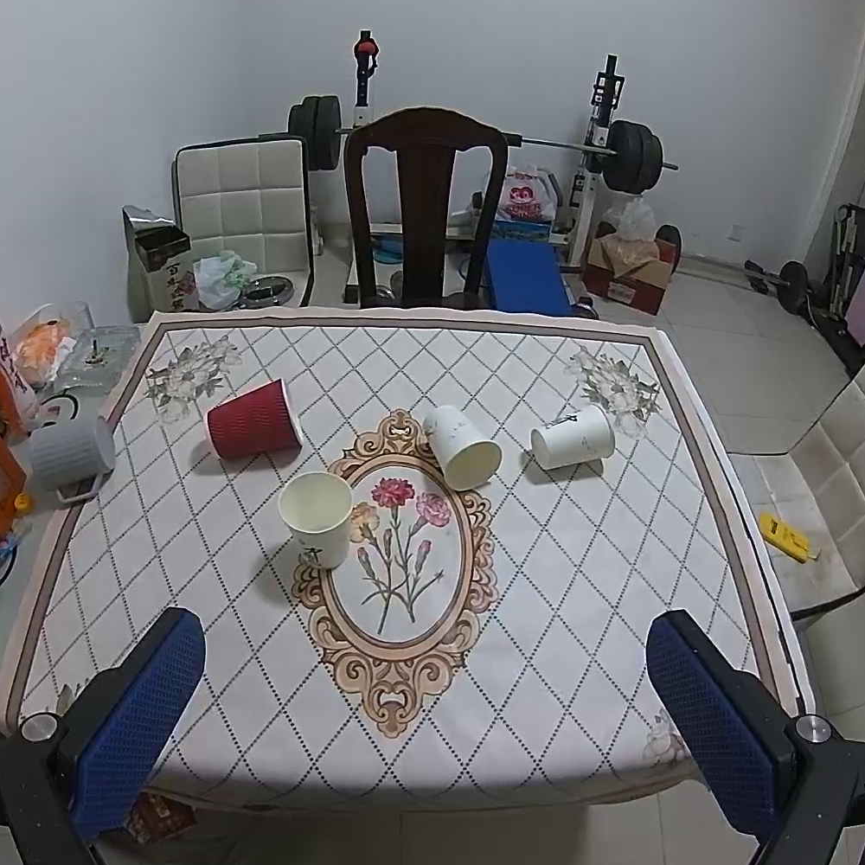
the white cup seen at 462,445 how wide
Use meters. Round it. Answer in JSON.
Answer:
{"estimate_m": 0.06}
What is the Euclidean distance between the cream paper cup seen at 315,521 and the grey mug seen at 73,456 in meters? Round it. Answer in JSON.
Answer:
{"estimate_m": 0.34}
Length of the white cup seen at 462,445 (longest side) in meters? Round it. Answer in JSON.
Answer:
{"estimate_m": 0.10}
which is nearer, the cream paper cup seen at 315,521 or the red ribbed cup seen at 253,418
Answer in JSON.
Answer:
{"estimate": "cream paper cup"}
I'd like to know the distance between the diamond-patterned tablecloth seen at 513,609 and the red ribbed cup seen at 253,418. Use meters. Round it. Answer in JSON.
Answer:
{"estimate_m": 0.36}
